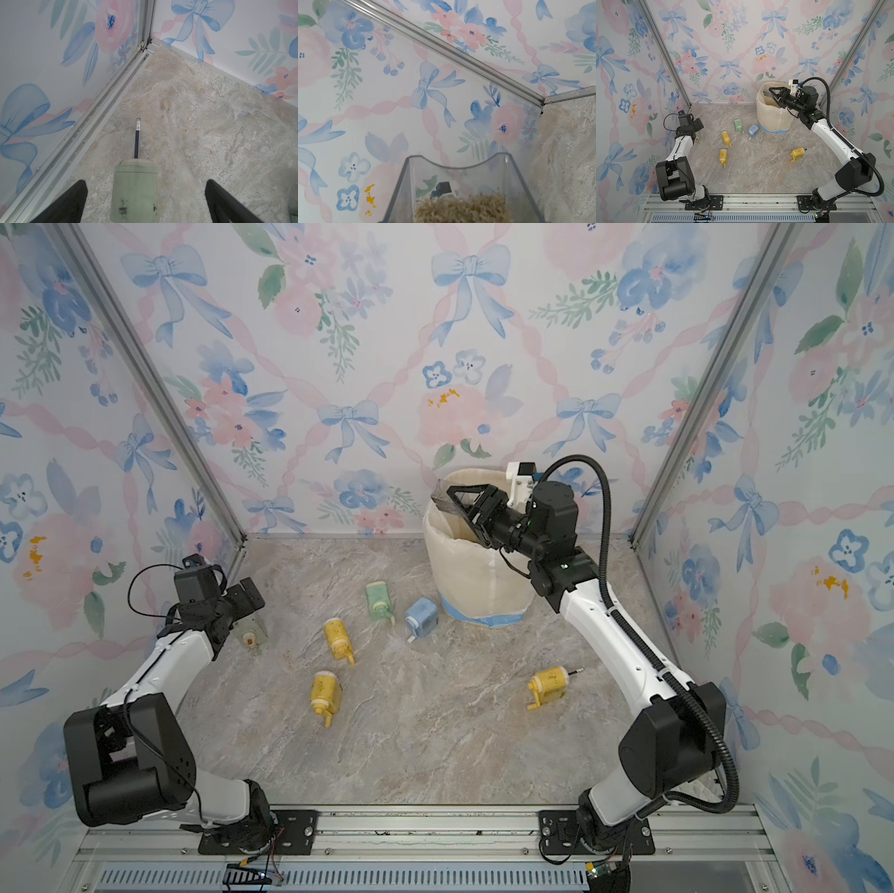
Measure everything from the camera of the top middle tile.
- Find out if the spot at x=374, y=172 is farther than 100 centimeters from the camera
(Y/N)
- N.
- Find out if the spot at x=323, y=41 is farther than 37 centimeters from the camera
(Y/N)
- Y.
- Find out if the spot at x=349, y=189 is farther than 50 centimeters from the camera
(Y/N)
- Y.
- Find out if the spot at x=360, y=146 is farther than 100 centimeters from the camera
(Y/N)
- N.
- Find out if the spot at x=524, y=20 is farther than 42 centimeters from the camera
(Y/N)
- Y.
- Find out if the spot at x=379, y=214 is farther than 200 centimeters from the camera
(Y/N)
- N.
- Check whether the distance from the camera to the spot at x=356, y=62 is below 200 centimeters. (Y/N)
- Y.
